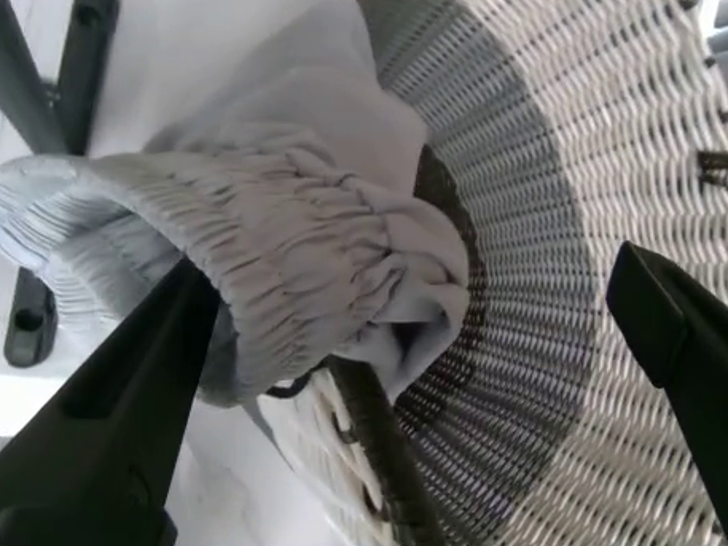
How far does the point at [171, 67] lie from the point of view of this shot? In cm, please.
The camera sees the point at [171, 67] at a depth of 58.7 centimetres.
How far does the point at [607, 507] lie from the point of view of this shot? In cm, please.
The camera sees the point at [607, 507] at a depth of 38.7 centimetres.
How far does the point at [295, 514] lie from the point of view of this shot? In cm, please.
The camera sees the point at [295, 514] at a depth of 67.6 centimetres.
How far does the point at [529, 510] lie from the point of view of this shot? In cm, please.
The camera sees the point at [529, 510] at a depth of 43.2 centimetres.
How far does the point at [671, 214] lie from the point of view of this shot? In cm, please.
The camera sees the point at [671, 214] at a depth of 36.8 centimetres.
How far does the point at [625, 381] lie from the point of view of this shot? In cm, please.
The camera sees the point at [625, 381] at a depth of 42.6 centimetres.
